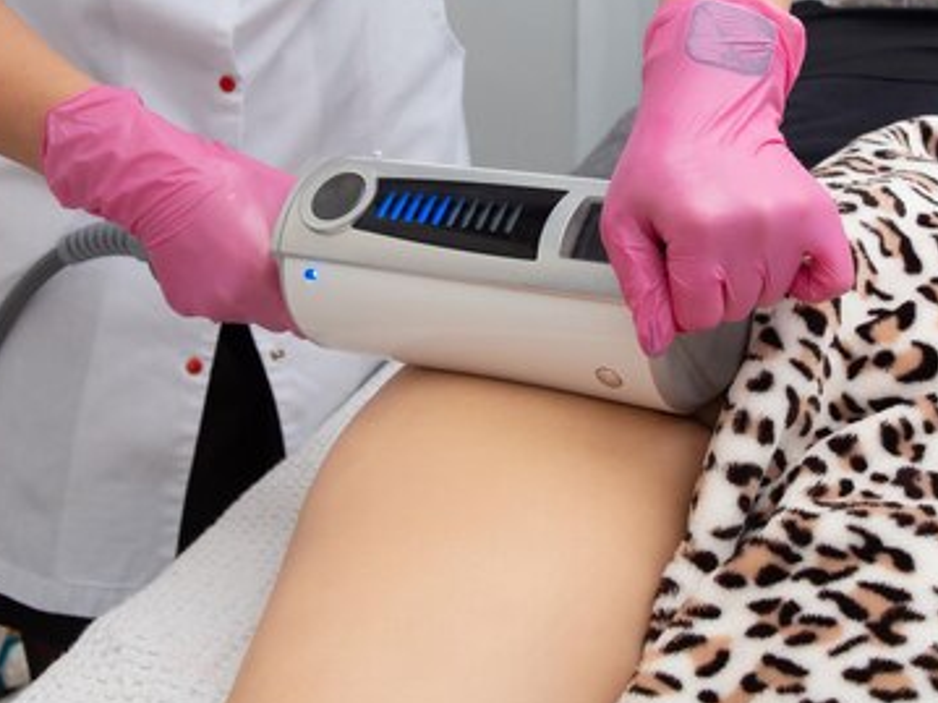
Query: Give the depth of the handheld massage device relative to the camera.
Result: 46.5 inches from the camera.
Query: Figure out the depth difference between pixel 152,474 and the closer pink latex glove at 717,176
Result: Looks like 14.7 inches.
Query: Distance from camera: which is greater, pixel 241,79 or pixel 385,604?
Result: I'd go with pixel 241,79.
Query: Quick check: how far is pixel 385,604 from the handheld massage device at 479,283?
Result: 7.2 inches
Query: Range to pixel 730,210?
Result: I'd estimate 44.9 inches.
